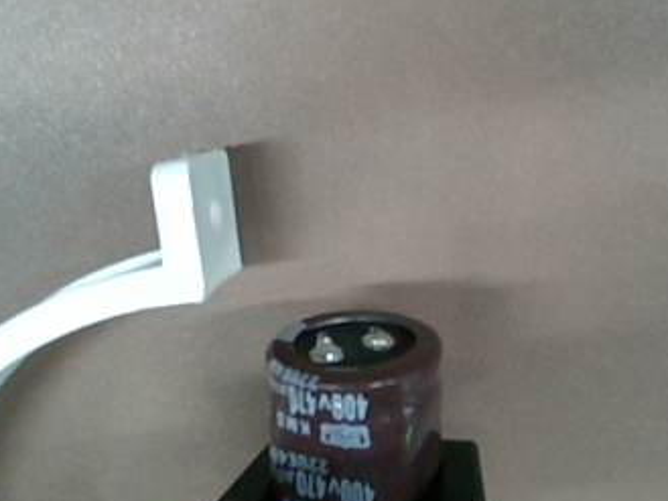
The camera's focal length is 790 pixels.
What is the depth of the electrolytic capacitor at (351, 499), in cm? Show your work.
Real size ≈ 2.3 cm
Edges: (279, 499), (417, 499)
Size in pixels = 417 - 279 = 138 px
Depth = focal length × real size / size in pixels = 790 × 2.3 / 138 = 13.2 cm
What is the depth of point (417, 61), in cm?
15.5
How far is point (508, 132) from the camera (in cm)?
15.8
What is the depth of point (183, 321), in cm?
16.7
